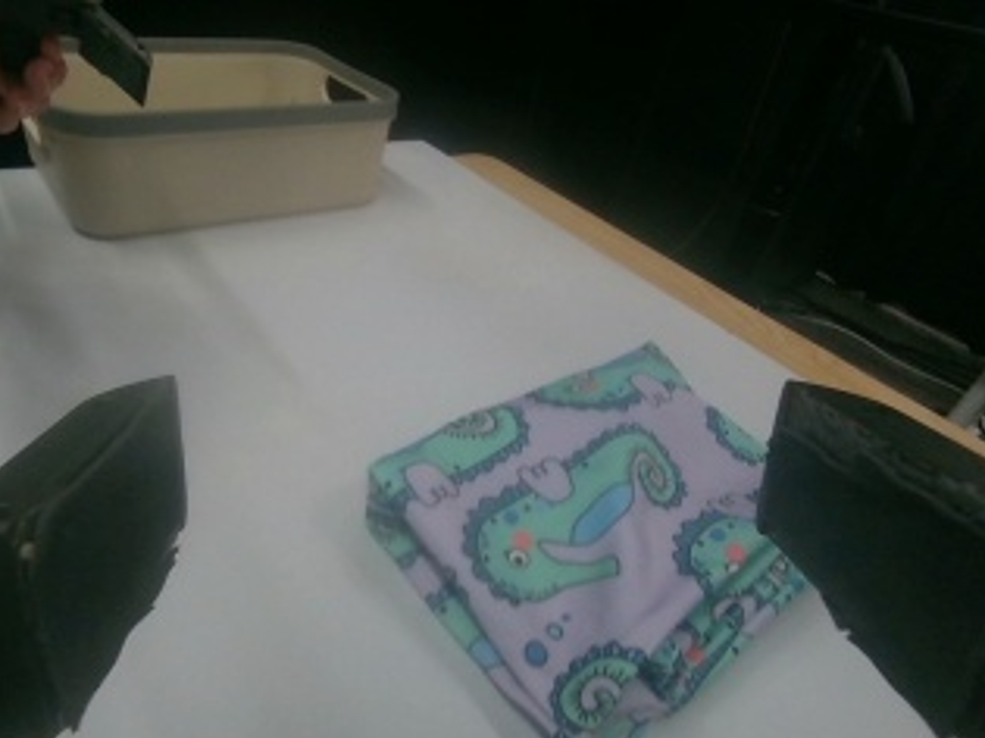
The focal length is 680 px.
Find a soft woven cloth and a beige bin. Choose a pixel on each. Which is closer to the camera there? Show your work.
Soft woven cloth: pixel (561, 511), depth ≈ 28.0 cm
Beige bin: pixel (254, 139), depth ≈ 47.8 cm
Depths: 28.0 < 47.8
Answer: soft woven cloth
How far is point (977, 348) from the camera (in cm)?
181.8
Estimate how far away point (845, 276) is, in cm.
194.1
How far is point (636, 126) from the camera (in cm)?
147.7
